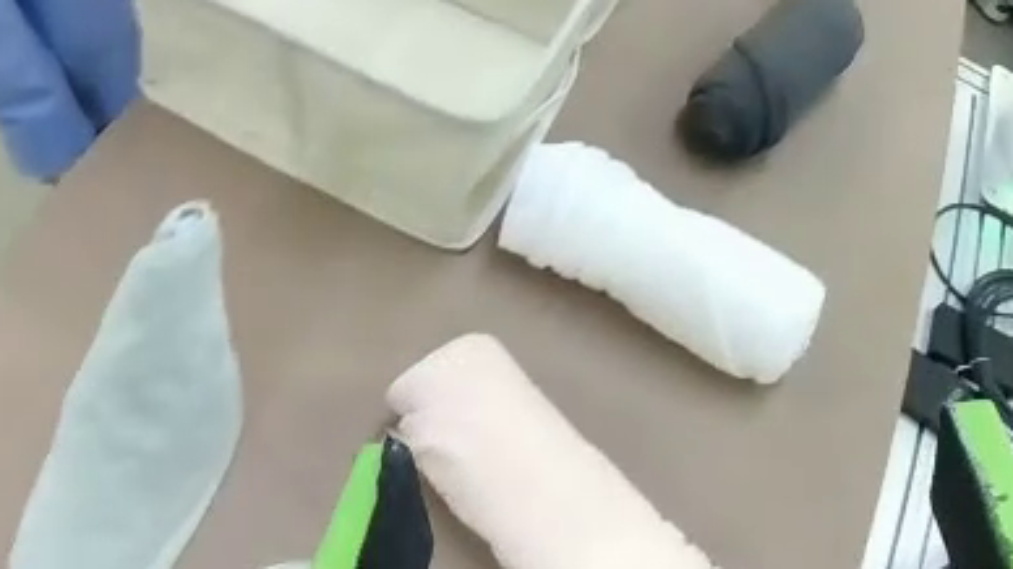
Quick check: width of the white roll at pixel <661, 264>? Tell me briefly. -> It's about 7.7 cm across.
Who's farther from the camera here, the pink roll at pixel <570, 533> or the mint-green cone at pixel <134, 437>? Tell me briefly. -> The farther one is the pink roll.
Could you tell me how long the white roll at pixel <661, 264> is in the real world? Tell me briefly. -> My estimate is 21.0 cm.
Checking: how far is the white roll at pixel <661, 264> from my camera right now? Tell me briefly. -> I'd say 58.1 cm.
